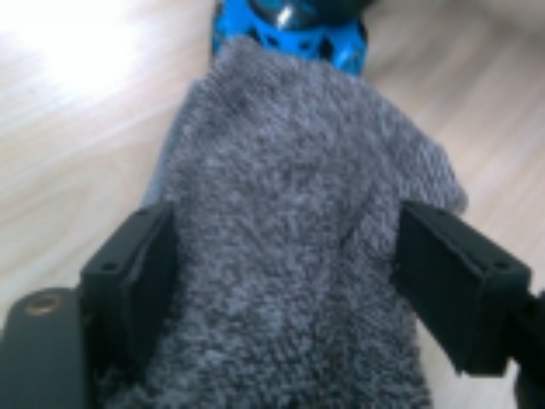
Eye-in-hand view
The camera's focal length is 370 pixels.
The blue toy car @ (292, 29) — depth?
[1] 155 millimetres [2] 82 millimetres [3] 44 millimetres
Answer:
1
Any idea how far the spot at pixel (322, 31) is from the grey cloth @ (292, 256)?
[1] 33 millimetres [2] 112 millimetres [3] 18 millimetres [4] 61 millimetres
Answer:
2
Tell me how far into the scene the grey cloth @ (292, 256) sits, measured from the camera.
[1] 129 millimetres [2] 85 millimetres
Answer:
2
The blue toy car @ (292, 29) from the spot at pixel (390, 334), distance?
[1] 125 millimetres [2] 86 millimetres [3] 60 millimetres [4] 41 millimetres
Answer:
1
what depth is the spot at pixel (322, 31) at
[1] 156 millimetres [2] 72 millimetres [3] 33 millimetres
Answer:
1
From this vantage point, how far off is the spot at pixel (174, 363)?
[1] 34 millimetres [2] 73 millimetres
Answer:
2
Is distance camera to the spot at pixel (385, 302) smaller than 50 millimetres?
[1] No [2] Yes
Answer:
1
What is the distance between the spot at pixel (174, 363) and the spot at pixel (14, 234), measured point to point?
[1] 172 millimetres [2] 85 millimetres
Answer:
2
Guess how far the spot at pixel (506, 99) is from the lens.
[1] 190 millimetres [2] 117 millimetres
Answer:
1
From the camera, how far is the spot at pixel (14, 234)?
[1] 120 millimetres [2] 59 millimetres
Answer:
1
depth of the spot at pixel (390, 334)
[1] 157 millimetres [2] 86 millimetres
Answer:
2
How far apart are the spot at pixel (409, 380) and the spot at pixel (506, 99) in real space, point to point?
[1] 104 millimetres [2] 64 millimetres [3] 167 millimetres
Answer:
3
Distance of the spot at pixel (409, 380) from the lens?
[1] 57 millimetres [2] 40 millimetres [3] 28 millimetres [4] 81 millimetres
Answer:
4
